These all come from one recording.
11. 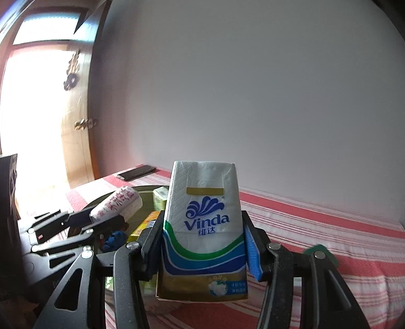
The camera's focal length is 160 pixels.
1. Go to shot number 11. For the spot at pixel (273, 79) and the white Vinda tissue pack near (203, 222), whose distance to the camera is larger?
spot at pixel (273, 79)
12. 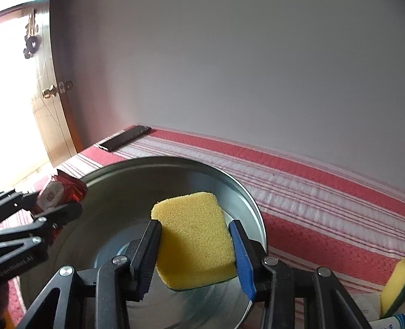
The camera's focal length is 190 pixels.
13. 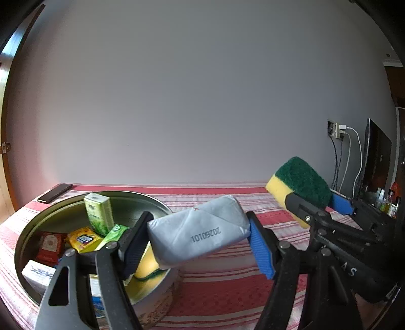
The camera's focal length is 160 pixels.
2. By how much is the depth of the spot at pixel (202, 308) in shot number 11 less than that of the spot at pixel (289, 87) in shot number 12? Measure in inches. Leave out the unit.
7.3
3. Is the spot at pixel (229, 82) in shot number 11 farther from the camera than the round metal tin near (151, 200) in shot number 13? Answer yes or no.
Yes
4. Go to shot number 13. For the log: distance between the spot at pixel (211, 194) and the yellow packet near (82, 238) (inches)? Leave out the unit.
13.0
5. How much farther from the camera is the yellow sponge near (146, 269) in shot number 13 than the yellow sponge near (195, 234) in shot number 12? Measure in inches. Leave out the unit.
1.6
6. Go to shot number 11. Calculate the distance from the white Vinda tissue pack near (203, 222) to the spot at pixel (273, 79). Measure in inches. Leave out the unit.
17.1
